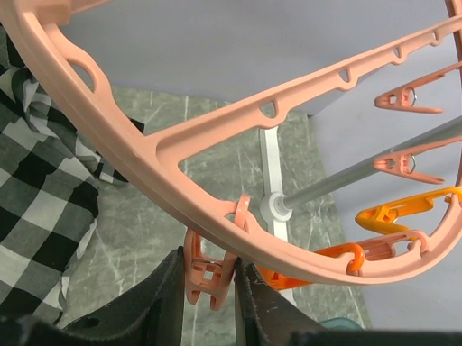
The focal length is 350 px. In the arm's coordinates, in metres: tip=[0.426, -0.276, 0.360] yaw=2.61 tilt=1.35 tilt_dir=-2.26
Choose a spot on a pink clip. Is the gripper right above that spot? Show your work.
Pink clip: at (200, 265)
Where the gripper would land: (212, 260)
Error right in the picture: about -0.005 m
Error up in the picture: about -0.003 m
Picture right, in the arm's axes = (cos(yaw), sin(yaw)) = (cos(2.61), sin(2.61)) = (-0.862, 0.507)
Picture up, in the arm's axes = (-sin(yaw), cos(yaw)) = (-0.507, -0.862)
Move = error right * picture right + error up * picture up = -0.005 * (-0.862, 0.507) + (-0.003) * (-0.507, -0.862) = (0.006, 0.000) m
Target = tip + move = (0.426, -0.276) + (0.006, 0.000) = (0.432, -0.276) m
Length of the move = sqrt(0.006^2 + 0.000^2) = 0.006 m
Lined up (within 0.02 m)? 0.006 < 0.02, so yes
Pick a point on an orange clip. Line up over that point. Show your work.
Orange clip: at (394, 209)
Where the gripper would land: (212, 260)
Error right in the picture: about 0.132 m
Error up in the picture: about 0.056 m
Picture right, in the arm's axes = (cos(yaw), sin(yaw)) = (cos(2.61), sin(2.61)) = (-0.862, 0.507)
Picture up, in the arm's axes = (-sin(yaw), cos(yaw)) = (-0.507, -0.862)
Move = error right * picture right + error up * picture up = 0.132 * (-0.862, 0.507) + 0.056 * (-0.507, -0.862) = (-0.142, 0.019) m
Target = tip + move = (0.426, -0.276) + (-0.142, 0.019) = (0.284, -0.257) m
Length of the move = sqrt((-0.142)^2 + 0.019^2) = 0.143 m
Lined up already (within 0.02 m)? 0.143 >= 0.02, so no
